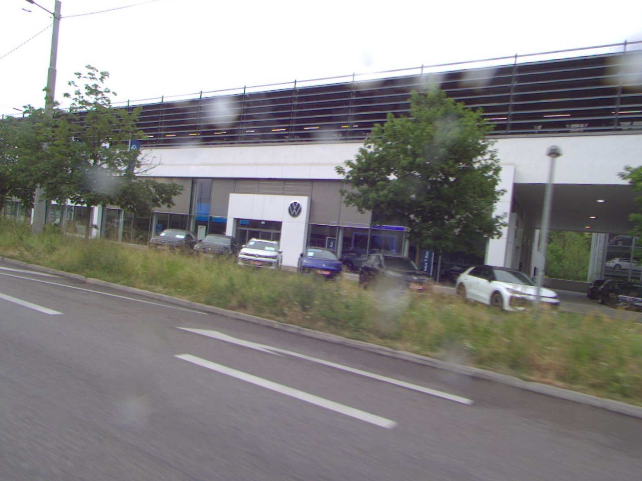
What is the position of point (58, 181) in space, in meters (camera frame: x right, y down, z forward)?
(-9.63, -2.08, 15.86)

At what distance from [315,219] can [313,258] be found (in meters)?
12.6

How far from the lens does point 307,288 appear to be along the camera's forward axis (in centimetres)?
978

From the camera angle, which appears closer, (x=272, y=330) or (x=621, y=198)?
(x=272, y=330)

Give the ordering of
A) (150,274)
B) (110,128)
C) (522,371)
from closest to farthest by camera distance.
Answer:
(522,371), (150,274), (110,128)

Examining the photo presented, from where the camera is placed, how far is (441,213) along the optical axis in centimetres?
1807

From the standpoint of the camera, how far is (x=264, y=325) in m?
9.10

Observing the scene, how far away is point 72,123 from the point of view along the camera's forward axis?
16.3 metres

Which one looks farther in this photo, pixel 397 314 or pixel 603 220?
pixel 603 220

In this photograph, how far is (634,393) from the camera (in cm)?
653

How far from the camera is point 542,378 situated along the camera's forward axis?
693 cm

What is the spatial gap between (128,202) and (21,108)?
625cm

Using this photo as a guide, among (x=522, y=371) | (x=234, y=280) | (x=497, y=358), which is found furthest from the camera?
(x=234, y=280)

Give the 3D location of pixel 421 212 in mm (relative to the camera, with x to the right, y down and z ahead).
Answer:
(3959, -1065, 17440)

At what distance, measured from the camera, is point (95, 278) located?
12328 millimetres

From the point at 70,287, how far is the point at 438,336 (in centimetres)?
907

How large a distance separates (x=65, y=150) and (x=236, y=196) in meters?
16.4

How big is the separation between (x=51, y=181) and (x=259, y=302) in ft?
35.2

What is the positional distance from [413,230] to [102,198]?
39.5 feet

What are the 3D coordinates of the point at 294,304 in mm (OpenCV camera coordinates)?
(-578, 1342, 9420)

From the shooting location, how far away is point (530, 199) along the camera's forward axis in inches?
1175

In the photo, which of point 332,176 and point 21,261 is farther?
point 332,176

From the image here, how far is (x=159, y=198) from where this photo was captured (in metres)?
19.0
